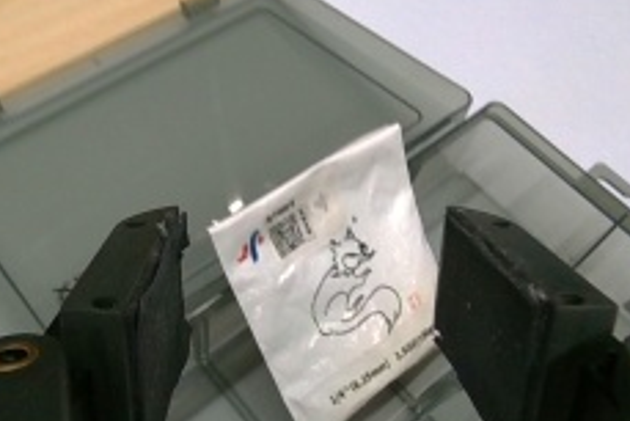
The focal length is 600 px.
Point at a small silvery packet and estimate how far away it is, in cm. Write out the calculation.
Position in the image: (326, 287)
Endpoints: (301, 174), (392, 378)
Size in pixels = sqrt((392 - 301)^2 + (378 - 174)^2) = 223 px
Actual size: about 7.6 cm
Distance = focal length * actual size / size in pixels = 600 * 7.6 / 223 = 20.4 cm
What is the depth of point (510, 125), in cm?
22.9
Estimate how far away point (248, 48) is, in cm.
27.9
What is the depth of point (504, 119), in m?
0.229
